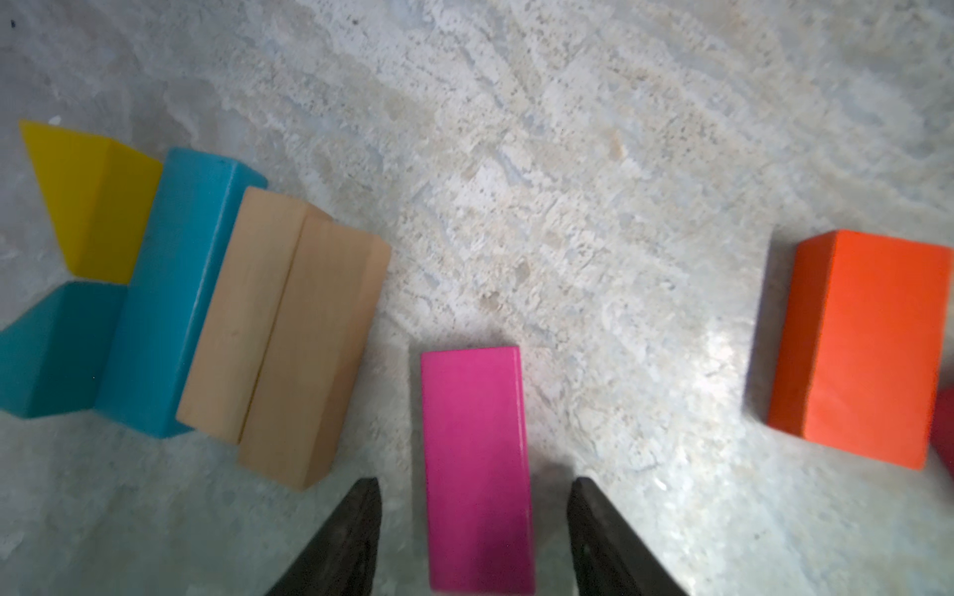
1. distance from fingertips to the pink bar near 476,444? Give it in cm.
1.7
